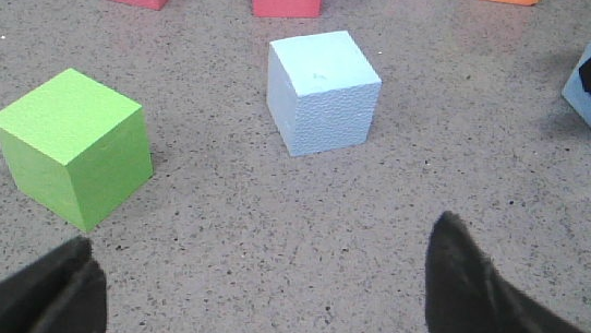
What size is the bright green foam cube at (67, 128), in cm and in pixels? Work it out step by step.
Actual size ≈ 8.5 cm
Edge pixels: (39, 86), (118, 204)
Apparent size = √((118 - 39)² + (204 - 86)²) = 142 px
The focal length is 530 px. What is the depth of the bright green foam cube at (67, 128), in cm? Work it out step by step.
Distance from the camera = focal length × actual size / apparent size = 530 × 8.5 / 142 = 31.7 cm
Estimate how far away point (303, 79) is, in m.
0.353
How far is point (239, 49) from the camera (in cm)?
46.9
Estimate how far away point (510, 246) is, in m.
0.344
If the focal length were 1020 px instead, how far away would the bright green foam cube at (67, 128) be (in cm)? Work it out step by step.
Distance from the camera = focal length × actual size / apparent size = 1020 × 8.5 / 142 = 61.1 cm
